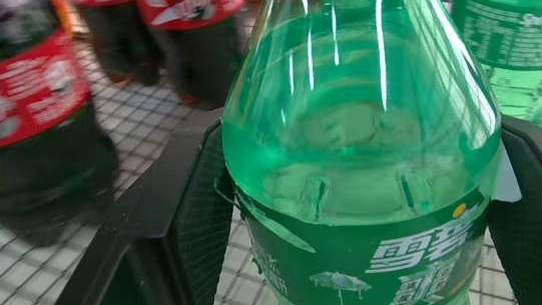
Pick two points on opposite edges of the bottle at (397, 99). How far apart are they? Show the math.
Physical size ≈ 5.0 cm
Endpoints: (227, 99), (493, 99)
Size in pixels = 493 - 227 = 266 px
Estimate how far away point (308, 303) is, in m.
0.081
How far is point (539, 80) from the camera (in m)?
0.188
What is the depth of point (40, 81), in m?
0.156
